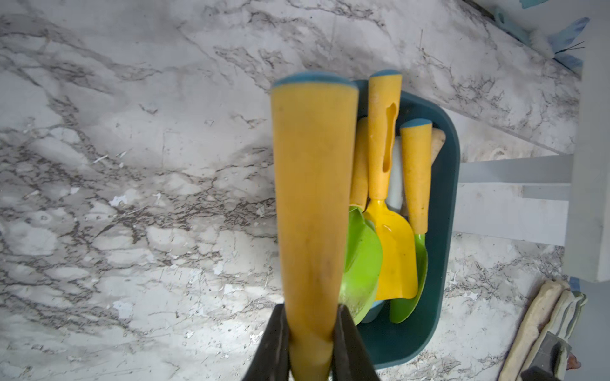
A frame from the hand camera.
- Going by the picture alone, is the yellow handle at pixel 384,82 up or down from the dark teal tray at pixel 395,343? One word.
= up
- Is the width of the yellow handle shorter than 5.2 centimeters? True or false?
= true
